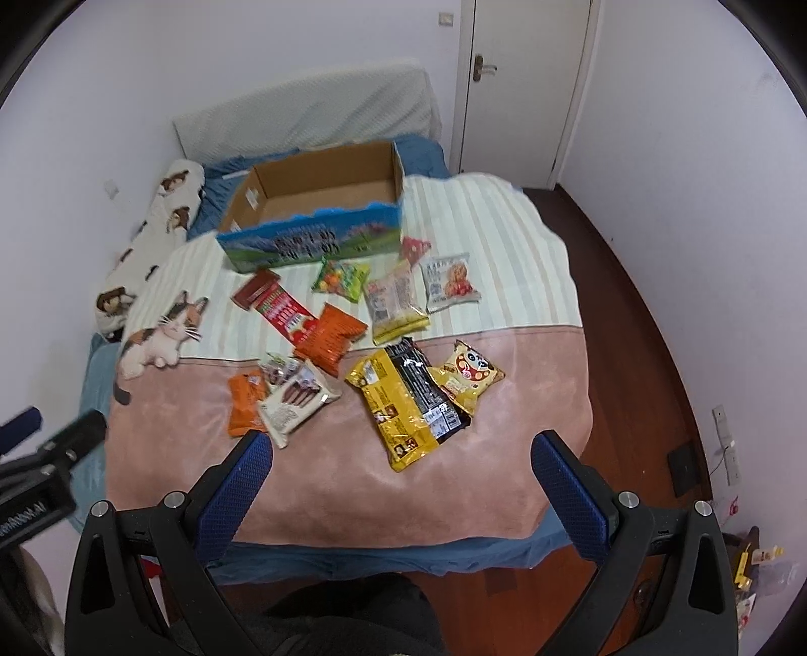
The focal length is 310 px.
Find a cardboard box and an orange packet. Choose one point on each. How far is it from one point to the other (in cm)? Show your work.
Cardboard box: at (334, 201), depth ≈ 70.1 cm
Orange packet: at (332, 338), depth ≈ 52.0 cm
Difference across the image ≈ 34.4 cm
Depth difference = 70.1 − 52.0 = 18.1 cm
Distance = √(difference across the image² + depth difference²) = √(34.4² + 18.1²) = 38.9 cm
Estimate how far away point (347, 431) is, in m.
0.461
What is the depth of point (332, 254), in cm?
60.4
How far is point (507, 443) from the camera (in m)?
0.443
